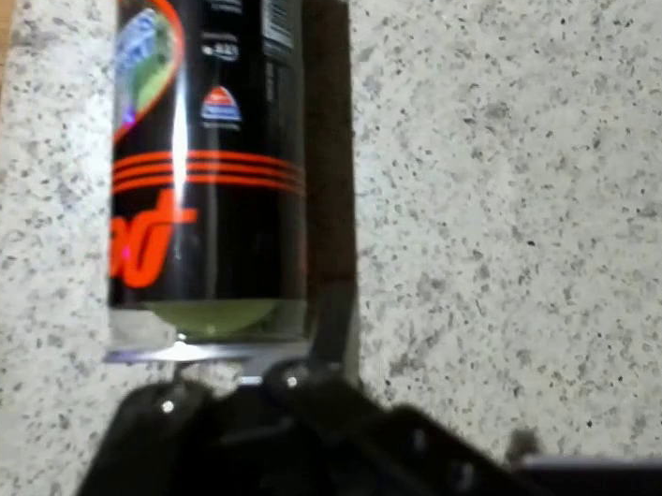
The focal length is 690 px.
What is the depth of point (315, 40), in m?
0.32
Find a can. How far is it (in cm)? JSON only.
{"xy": [208, 173], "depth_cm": 23.6}
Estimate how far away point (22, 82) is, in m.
0.31
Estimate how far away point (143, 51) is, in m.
0.24
